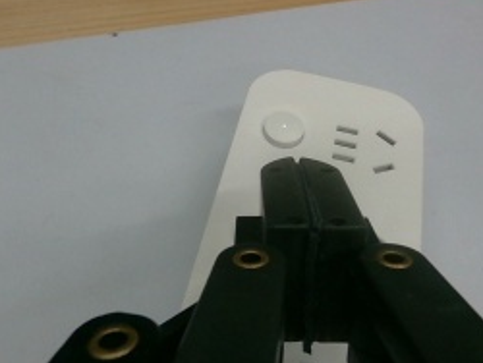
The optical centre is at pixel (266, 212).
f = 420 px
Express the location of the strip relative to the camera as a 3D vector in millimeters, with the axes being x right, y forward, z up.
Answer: [41, 154, 32]
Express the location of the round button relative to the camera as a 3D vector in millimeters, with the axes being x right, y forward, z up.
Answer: [6, 148, 30]
